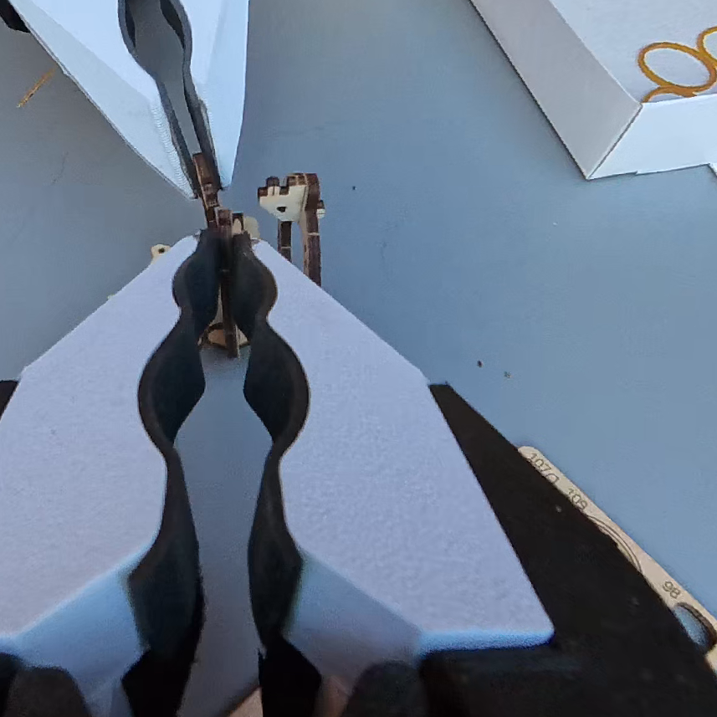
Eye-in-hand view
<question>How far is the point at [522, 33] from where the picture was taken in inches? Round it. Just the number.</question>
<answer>10</answer>
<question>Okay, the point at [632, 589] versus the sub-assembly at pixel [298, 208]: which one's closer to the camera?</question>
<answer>point at [632, 589]</answer>
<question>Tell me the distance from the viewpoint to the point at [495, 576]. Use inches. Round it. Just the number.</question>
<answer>3</answer>
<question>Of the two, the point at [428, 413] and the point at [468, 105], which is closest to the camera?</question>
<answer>point at [428, 413]</answer>
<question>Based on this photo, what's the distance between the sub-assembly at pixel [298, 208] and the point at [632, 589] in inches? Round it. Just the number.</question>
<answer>4</answer>
